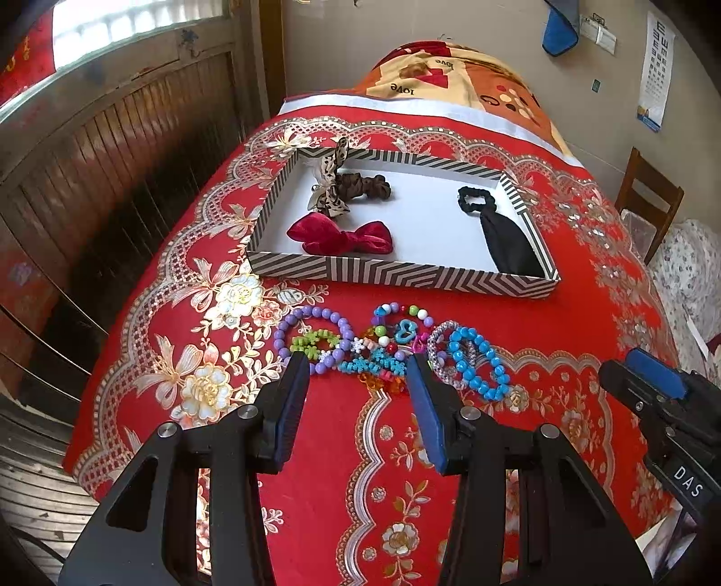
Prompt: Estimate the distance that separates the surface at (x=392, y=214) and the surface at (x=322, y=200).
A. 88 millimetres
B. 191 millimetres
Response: A

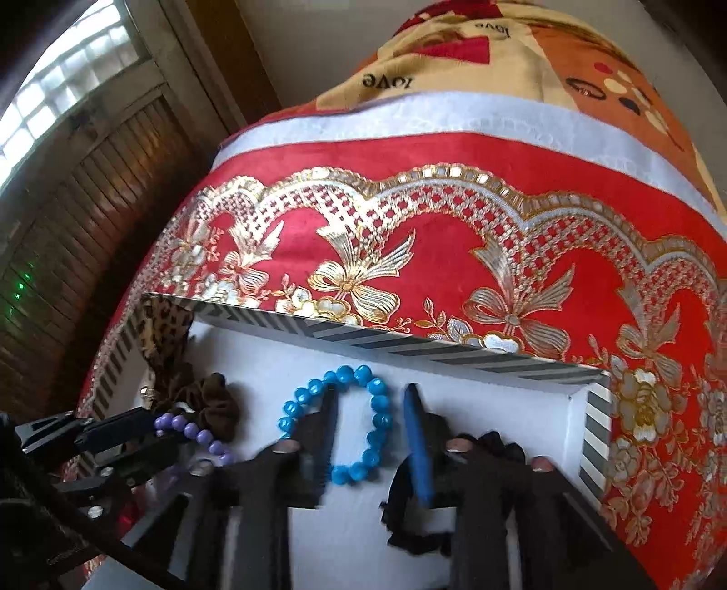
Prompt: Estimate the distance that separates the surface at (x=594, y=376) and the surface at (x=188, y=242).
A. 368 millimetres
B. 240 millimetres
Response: A

